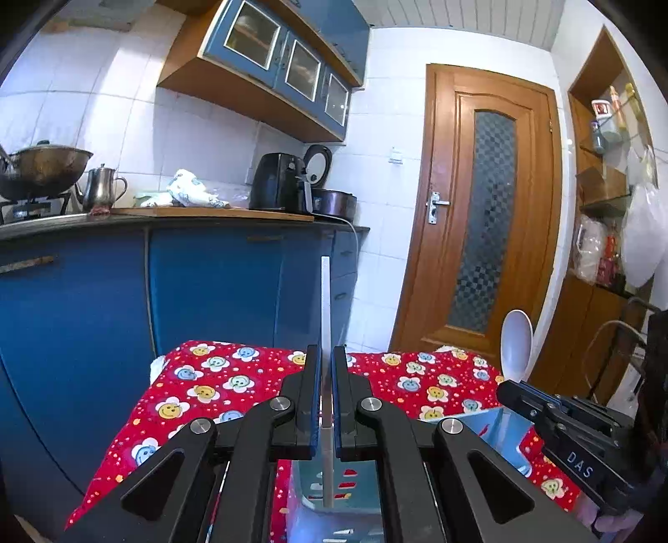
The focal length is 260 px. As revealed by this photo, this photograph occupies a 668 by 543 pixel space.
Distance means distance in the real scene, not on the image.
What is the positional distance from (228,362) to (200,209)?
1.093 feet

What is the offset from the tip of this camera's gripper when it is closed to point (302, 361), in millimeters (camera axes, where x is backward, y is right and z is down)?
(-263, -40, 83)

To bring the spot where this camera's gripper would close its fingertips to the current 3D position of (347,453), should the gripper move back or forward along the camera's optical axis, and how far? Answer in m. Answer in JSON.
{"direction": "back", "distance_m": 0.064}

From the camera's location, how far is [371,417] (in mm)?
74

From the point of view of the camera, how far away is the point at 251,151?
1.196m

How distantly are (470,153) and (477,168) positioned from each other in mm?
93

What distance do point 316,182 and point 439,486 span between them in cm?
158.0

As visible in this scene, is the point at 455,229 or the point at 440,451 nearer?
the point at 440,451

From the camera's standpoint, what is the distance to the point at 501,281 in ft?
3.925

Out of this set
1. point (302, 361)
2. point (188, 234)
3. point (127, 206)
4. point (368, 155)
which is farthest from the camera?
point (368, 155)

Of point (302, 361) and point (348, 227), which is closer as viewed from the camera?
point (302, 361)

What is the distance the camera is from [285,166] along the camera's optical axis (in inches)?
40.47

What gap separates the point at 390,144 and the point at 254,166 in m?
0.798

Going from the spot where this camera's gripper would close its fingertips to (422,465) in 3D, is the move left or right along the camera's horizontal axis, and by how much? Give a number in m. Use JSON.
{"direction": "right", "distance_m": 0.025}

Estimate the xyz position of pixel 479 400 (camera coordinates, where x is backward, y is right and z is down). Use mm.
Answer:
(-319, 233, 176)

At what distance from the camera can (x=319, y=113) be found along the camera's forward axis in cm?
112.2

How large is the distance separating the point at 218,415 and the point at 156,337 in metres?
0.352

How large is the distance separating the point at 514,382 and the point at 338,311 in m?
1.310

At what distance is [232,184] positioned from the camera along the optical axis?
1158 millimetres

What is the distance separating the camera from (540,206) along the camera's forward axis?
1.010 m

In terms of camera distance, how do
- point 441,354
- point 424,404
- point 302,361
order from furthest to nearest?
point 441,354
point 302,361
point 424,404

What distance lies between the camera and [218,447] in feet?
0.201

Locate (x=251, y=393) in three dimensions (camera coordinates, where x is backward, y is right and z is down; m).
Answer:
(-0.298, -0.098, 0.136)

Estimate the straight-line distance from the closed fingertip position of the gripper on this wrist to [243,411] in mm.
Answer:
198

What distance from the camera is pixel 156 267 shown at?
0.449 m

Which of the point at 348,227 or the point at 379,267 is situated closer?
the point at 348,227

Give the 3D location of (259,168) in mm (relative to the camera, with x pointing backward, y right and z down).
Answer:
(-1074, -319, -544)
